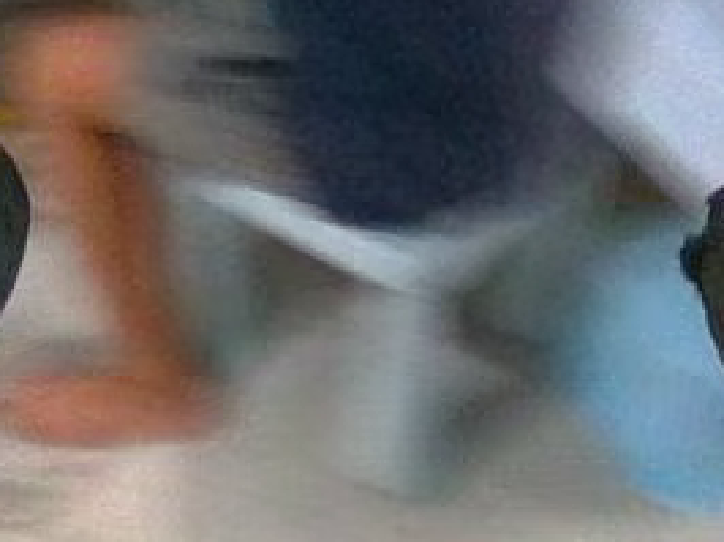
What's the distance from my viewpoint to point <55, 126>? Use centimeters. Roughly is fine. About 94 cm.
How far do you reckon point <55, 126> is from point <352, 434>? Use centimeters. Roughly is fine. About 43 cm.
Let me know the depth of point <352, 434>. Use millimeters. About 1140 mm.
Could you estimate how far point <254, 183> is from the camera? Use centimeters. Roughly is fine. About 94 cm.
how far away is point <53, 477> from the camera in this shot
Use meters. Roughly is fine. About 1.08 m.
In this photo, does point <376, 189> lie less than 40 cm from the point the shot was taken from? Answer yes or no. No.
